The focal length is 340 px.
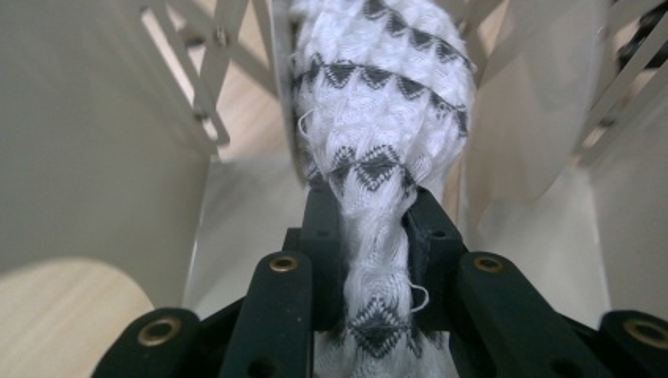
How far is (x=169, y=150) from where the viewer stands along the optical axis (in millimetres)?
211

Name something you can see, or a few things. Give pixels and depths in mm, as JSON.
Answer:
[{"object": "cloth", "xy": [378, 103], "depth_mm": 91}]

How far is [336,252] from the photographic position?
76 millimetres

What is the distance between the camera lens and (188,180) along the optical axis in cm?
23.0

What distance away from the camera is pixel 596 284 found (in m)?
0.199

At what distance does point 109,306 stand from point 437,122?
22.3cm

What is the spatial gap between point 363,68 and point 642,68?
0.576ft

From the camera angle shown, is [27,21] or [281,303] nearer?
[281,303]

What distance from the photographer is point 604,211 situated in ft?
0.720

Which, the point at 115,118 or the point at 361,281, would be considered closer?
the point at 361,281

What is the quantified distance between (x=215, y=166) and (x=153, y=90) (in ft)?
0.261

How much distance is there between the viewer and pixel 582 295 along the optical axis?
0.195 m

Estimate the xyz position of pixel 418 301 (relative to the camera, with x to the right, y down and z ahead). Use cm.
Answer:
(1.9, 2.6, 7.9)

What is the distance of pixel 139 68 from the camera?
0.599ft

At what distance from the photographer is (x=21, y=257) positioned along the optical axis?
118 mm

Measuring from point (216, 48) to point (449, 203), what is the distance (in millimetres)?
173

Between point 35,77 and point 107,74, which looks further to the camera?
point 107,74

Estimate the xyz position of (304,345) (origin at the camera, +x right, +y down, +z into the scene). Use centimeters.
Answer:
(-0.4, 2.3, 5.1)
